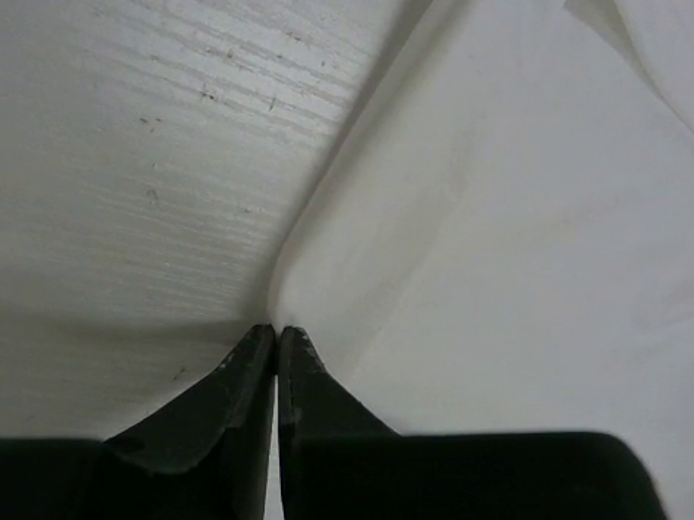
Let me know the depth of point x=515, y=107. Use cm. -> 17.4 centimetres.
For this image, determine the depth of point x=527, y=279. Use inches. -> 7.7 inches.
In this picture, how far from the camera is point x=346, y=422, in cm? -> 8.2 centimetres.
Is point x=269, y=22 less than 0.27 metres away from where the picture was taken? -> Yes.
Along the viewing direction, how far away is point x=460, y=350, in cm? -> 18.8 centimetres.
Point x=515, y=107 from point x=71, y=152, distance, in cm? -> 12.4 centimetres.
